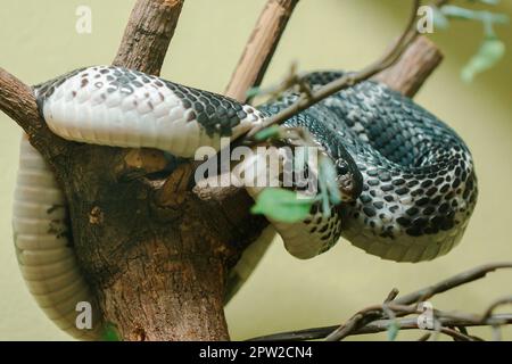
The vector from the spot at pixel <353, 232> to the green leaf at <282, 205> has a length of 40cm.
In this image, the depth of the green leaf at <282, 205> is roughly 80cm.
distance from the spot at pixel <131, 211> to the spot at pixel <97, 201> is roughly 4cm
The range from the camera to the spot at pixel <97, 201> is 108cm.
The spot at pixel <131, 211> sits 109cm from the camera.
